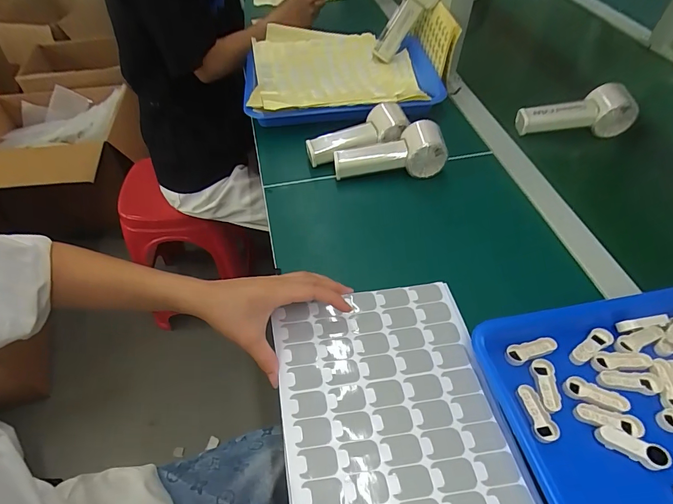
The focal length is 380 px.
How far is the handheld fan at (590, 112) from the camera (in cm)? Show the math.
Endpoints: (519, 135), (636, 101)
True size ≈ 18.3 cm
Apparent size = sqrt((636 - 519)^2 + (135 - 101)^2) = 122 px
Distance from the camera = focal length * true size / apparent size = 380 * 18.3 / 122 = 57.0 cm
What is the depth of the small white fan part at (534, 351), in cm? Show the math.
Endpoints: (505, 357), (557, 345)
True size ≈ 5.3 cm
Apparent size = sqrt((557 - 505)^2 + (357 - 345)^2) = 53 px
Distance from the camera = focal length * true size / apparent size = 380 * 5.3 / 53 = 38.0 cm
